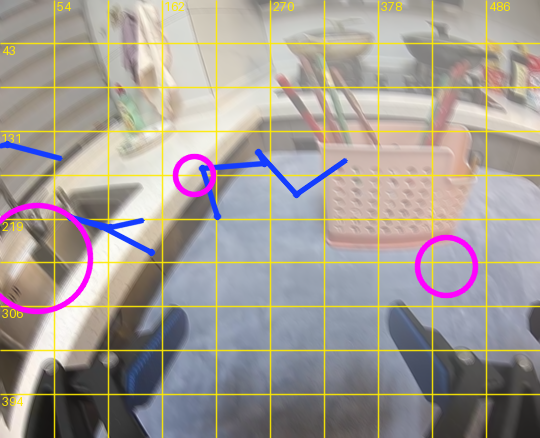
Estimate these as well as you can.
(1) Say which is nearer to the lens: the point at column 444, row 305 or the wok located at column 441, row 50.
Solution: The point at column 444, row 305
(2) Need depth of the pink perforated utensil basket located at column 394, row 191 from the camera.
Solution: Around 234 mm
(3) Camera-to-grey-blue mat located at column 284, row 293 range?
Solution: Around 279 mm
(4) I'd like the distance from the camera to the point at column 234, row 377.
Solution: Around 214 mm
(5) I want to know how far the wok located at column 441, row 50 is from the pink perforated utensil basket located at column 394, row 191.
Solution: Around 685 mm
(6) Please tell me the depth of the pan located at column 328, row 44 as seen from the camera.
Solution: Around 614 mm
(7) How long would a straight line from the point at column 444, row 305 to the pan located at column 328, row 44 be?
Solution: Around 760 mm
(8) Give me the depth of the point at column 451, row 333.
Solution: Around 190 mm
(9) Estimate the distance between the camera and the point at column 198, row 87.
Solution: Around 673 mm
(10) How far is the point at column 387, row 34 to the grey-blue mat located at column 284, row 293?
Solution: Around 1163 mm
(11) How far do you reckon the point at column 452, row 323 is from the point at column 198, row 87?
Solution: Around 829 mm
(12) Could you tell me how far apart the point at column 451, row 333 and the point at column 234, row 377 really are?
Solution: Around 237 mm
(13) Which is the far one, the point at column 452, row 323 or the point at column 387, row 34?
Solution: The point at column 387, row 34
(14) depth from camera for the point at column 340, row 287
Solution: Around 269 mm
